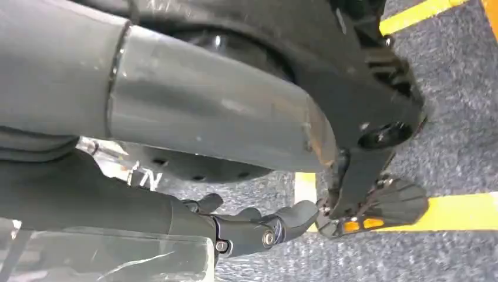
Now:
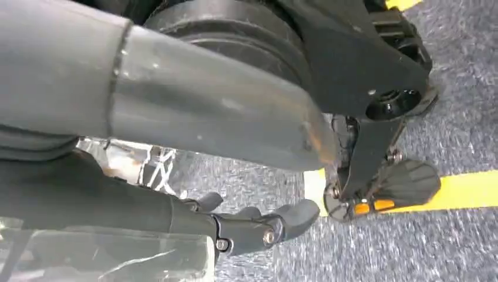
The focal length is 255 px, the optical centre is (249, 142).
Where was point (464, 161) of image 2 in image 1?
[452, 183]
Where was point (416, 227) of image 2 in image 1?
[404, 247]
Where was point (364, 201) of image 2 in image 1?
[354, 219]
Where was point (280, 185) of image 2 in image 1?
[270, 198]
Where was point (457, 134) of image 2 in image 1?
[445, 156]
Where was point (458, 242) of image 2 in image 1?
[444, 264]
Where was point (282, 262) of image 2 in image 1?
[270, 277]
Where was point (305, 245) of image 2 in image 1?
[294, 261]
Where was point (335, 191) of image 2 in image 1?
[325, 209]
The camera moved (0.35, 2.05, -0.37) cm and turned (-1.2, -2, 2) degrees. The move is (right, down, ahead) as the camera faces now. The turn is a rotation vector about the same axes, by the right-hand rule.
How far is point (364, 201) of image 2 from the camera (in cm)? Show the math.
Match in image 1: (354, 219)
Lens distortion: small
Corrected for the turn = (354, 219) rotated by (1.2, 2, -2) degrees = (366, 210)
Shift in y = 210 - 201 = 9 px, too small to triangulate
Depth: about 57.2 cm
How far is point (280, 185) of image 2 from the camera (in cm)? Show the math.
Match in image 1: (270, 198)
Lens distortion: small
Corrected for the turn = (270, 198) rotated by (1.2, 2, -2) degrees = (281, 192)
Shift in y = 192 - 185 = 7 px, too small to triangulate
Depth: about 82.6 cm
